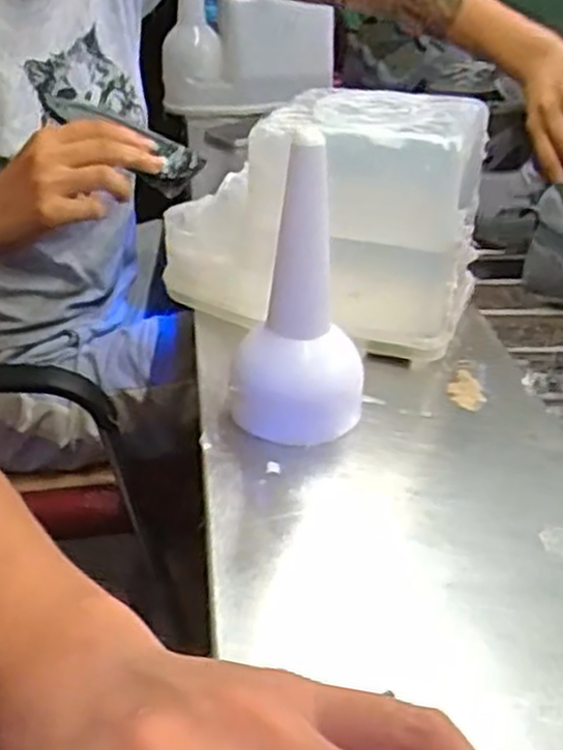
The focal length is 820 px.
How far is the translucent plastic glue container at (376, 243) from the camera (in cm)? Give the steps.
Edges: (165, 225), (474, 225)
True span ~ 24.1 cm
Apparent span = 474 - 165 = 309 px
Depth = focal length * true span / apparent span = 820 * 24.1 / 309 = 64.0 cm
